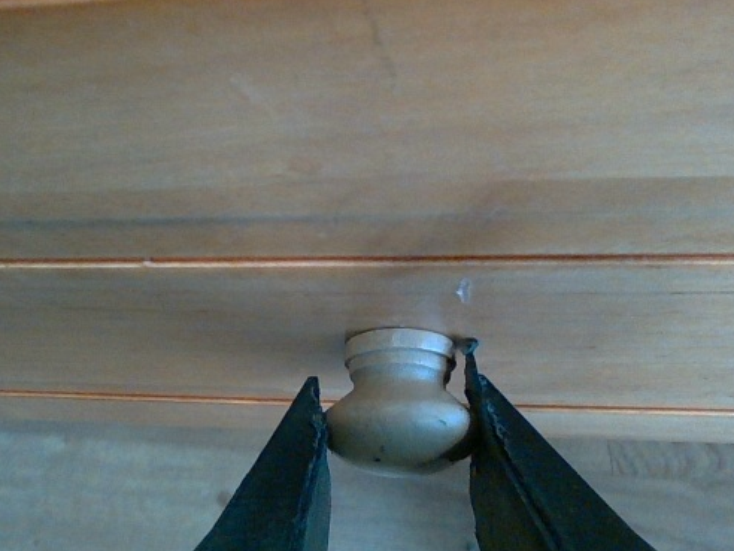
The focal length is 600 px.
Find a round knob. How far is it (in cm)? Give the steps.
Position in the image: (399, 402)
Opposite edges: (401, 327), (401, 474)
Span in the image = 474 - 327 = 147 px
True span ~ 2.1 cm
Depth = focal length * true span / span in the image = 600 * 2.1 / 147 = 8.6 cm
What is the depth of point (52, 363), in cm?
11.7
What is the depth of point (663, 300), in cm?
7.6
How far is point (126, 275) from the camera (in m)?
0.08
